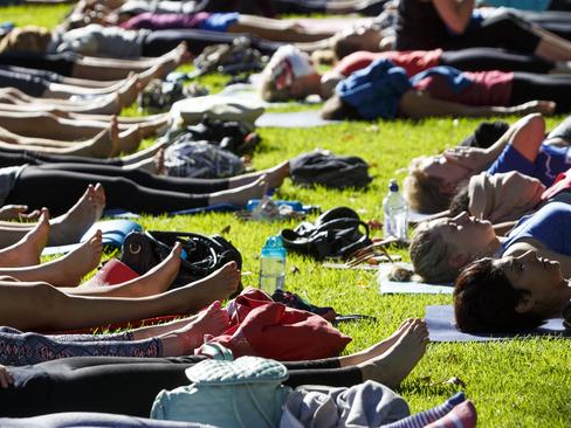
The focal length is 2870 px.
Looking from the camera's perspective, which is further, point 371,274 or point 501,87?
point 501,87

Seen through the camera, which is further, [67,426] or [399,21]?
[399,21]

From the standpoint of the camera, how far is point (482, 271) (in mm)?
13325

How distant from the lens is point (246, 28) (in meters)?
33.2

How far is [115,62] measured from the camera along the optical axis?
29.3 m

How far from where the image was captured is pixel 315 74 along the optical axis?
27.7 m

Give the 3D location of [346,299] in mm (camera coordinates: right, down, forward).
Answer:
(315, 441, 14694)

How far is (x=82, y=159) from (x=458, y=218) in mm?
4852

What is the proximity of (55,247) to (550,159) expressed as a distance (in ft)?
10.7

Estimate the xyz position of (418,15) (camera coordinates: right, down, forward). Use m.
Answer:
(1.28, -1.91, 27.56)

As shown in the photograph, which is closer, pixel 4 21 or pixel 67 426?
pixel 67 426

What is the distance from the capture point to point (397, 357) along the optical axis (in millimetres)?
11491

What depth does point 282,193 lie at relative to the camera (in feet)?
65.2

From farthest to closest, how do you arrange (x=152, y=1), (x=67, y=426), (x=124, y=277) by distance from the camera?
(x=152, y=1) → (x=124, y=277) → (x=67, y=426)

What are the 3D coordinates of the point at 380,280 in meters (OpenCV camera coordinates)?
(0.52, 0.36, 15.54)

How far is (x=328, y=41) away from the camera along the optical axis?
31.9 metres

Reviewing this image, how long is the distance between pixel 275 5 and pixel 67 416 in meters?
30.2

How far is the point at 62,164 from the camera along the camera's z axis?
61.1ft

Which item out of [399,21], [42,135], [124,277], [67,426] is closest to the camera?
[67,426]

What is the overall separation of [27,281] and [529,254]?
2552mm

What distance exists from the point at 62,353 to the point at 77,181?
273 inches

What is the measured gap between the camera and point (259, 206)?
18.3 m

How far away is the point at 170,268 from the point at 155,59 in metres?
16.7
